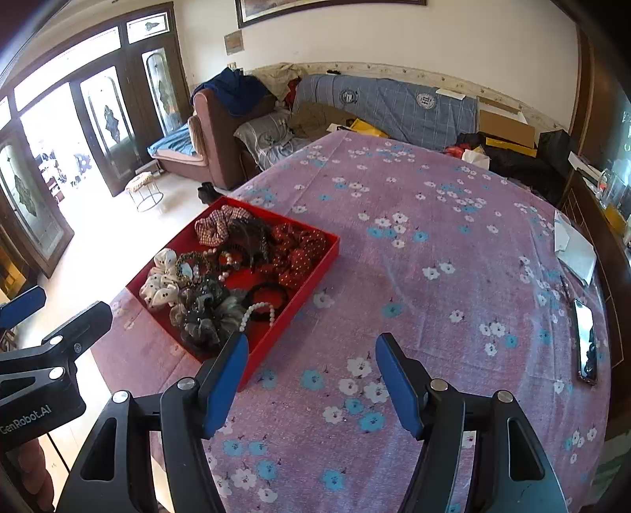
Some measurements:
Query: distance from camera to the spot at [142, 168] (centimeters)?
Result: About 227.9 centimeters.
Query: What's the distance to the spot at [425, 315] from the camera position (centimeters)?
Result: Roughly 28.0 centimeters.
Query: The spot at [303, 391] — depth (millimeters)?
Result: It's roughly 234 millimeters from the lens.
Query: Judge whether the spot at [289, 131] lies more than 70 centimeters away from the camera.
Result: yes
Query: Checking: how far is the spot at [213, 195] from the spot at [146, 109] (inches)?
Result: roughly 85.3 inches
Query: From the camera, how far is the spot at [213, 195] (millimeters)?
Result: About 1802 millimeters.
